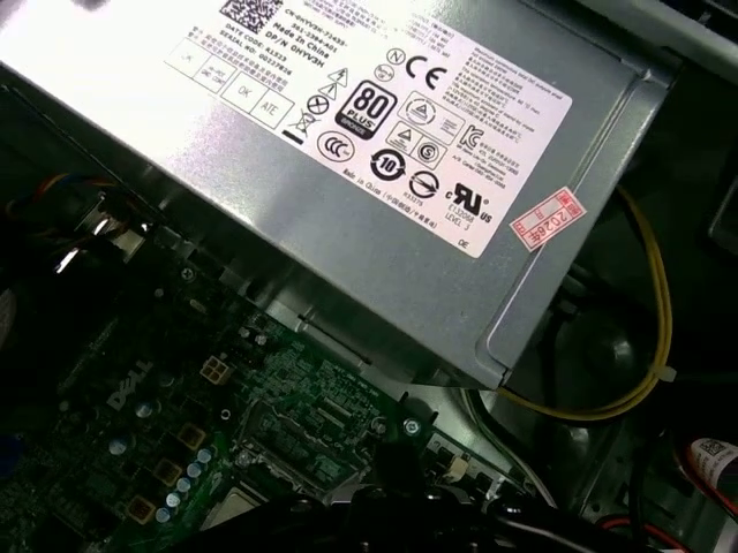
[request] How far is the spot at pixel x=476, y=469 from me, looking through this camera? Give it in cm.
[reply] It's 21.0 cm away.
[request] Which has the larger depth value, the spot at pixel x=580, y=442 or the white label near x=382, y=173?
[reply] I'd go with the spot at pixel x=580, y=442.
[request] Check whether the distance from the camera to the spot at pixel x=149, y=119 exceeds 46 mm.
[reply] Yes
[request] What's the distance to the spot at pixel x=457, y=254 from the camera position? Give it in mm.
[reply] I'd estimate 88 mm.
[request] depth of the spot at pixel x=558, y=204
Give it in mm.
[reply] Looks like 91 mm.
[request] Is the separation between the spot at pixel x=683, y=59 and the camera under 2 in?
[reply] No
